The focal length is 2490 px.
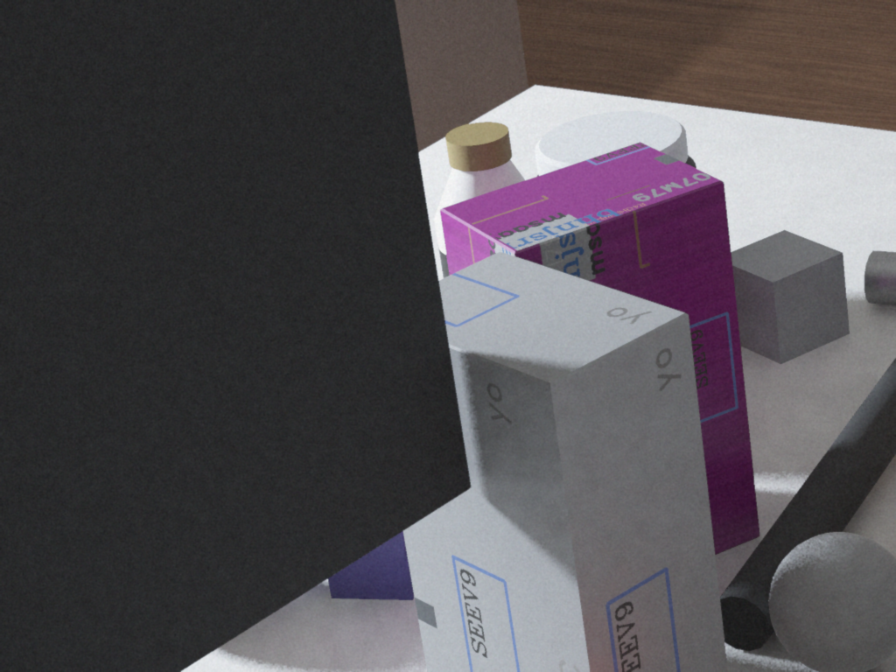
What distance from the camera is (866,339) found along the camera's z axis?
1.21 m

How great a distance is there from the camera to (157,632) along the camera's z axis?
797 mm

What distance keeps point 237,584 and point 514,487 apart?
0.11 metres

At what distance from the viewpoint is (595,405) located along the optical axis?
85.2 centimetres

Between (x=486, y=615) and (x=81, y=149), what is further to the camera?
(x=486, y=615)

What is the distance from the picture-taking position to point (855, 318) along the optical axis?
4.036 ft

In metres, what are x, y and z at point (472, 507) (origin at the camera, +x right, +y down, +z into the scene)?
(0.009, 0.062, 0.903)

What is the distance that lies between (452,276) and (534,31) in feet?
9.71

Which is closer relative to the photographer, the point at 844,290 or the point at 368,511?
the point at 368,511

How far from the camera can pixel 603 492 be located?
0.86 m

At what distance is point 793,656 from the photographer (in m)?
0.95

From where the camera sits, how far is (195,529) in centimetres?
80.0

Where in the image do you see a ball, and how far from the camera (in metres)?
(836, 603), 0.921 metres

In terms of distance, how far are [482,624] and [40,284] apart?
0.868 feet

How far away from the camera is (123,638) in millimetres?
787

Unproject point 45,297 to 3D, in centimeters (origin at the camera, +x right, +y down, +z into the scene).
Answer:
(-11.9, -1.2, 73.7)

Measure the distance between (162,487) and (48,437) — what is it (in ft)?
0.17

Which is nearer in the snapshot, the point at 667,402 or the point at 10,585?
the point at 10,585
